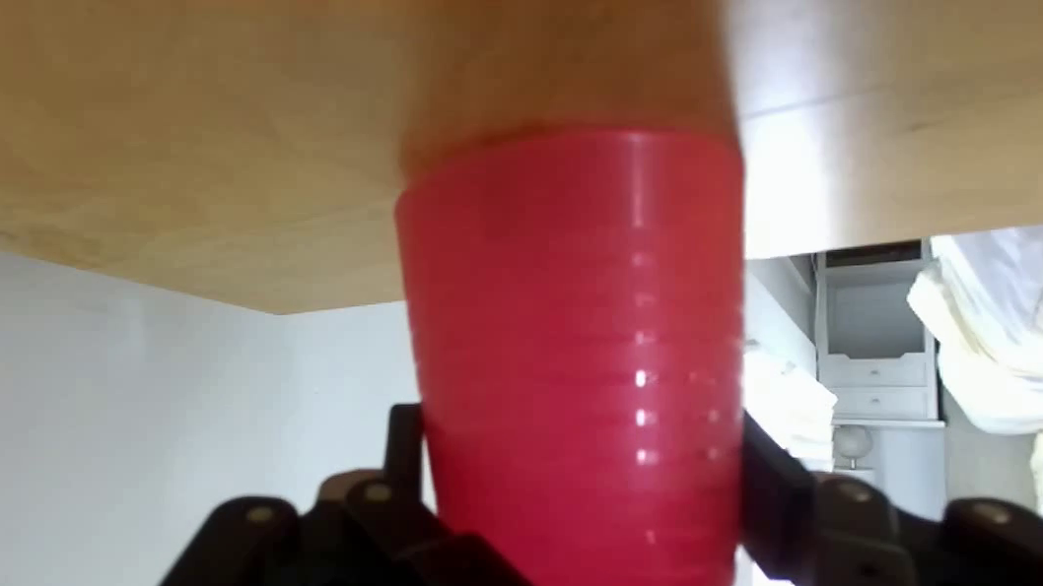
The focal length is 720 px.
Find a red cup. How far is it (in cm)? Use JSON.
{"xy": [569, 232], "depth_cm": 12.3}
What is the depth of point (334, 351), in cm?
48.4
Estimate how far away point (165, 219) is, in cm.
18.8
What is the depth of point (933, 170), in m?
0.138
